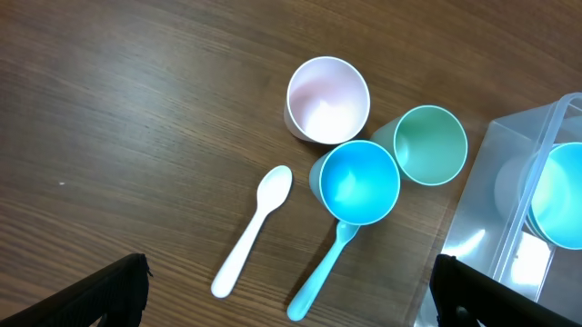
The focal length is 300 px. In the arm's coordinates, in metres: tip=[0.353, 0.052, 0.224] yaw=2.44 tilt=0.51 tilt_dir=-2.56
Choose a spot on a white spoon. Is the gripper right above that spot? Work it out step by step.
White spoon: at (275, 183)
Going straight down, the gripper lands at: (256, 201)
Gap right in the picture ≈ 0.020 m
Gap up in the picture ≈ 0.021 m
Picture right, in the arm's axes = (cos(yaw), sin(yaw)) = (cos(2.44), sin(2.44)) = (-0.764, 0.645)
Picture up, in the arm's axes = (-sin(yaw), cos(yaw)) = (-0.645, -0.764)
Move = gap right × picture right + gap up × picture up = 0.020 × (-0.764, 0.645) + 0.021 × (-0.645, -0.764) = (-0.029, -0.003) m
New position = tip + move = (0.353, 0.052) + (-0.029, -0.003) = (0.324, 0.049) m
Distance to move = √((-0.029)² + (-0.003)²) = 0.029 m
Lined up (within 0.02 m)? 0.029 ≥ 0.02, so no
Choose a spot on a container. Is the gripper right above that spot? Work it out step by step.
Container: at (492, 242)
Going straight down, the gripper lands at: (256, 201)
Gap right in the picture ≈ 0.231 m
Gap up in the picture ≈ -0.035 m
Picture right, in the arm's axes = (cos(yaw), sin(yaw)) = (cos(2.44), sin(2.44)) = (-0.764, 0.645)
Picture up, in the arm's axes = (-sin(yaw), cos(yaw)) = (-0.645, -0.764)
Move = gap right × picture right + gap up × picture up = 0.231 × (-0.764, 0.645) + (-0.035) × (-0.645, -0.764) = (-0.154, 0.176) m
New position = tip + move = (0.353, 0.052) + (-0.154, 0.176) = (0.199, 0.228) m
Distance to move = √((-0.154)² + 0.176²) = 0.234 m
Lined up (within 0.02 m)? 0.234 ≥ 0.02, so no
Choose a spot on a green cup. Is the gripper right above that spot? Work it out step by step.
Green cup: at (423, 137)
Going straight down, the gripper lands at: (256, 201)
Gap right in the picture ≈ 0.184 m
Gap up in the picture ≈ 0.074 m
Picture right, in the arm's axes = (cos(yaw), sin(yaw)) = (cos(2.44), sin(2.44)) = (-0.764, 0.645)
Picture up, in the arm's axes = (-sin(yaw), cos(yaw)) = (-0.645, -0.764)
Move = gap right × picture right + gap up × picture up = 0.184 × (-0.764, 0.645) + 0.074 × (-0.645, -0.764) = (-0.188, 0.062) m
New position = tip + move = (0.353, 0.052) + (-0.188, 0.062) = (0.165, 0.114) m
Distance to move = √((-0.188)² + 0.062²) = 0.198 m
Lined up (within 0.02 m)? 0.198 ≥ 0.02, so no
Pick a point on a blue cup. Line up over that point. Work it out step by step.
Blue cup: at (355, 175)
Going straight down, the gripper lands at: (256, 201)
Gap right in the picture ≈ 0.109 m
Gap up in the picture ≈ 0.031 m
Picture right, in the arm's axes = (cos(yaw), sin(yaw)) = (cos(2.44), sin(2.44)) = (-0.764, 0.645)
Picture up, in the arm's axes = (-sin(yaw), cos(yaw)) = (-0.645, -0.764)
Move = gap right × picture right + gap up × picture up = 0.109 × (-0.764, 0.645) + 0.031 × (-0.645, -0.764) = (-0.103, 0.047) m
New position = tip + move = (0.353, 0.052) + (-0.103, 0.047) = (0.250, 0.099) m
Distance to move = √((-0.103)² + 0.047²) = 0.113 m
Lined up before moving (within 0.02 m)? 0.113 ≥ 0.02, so no
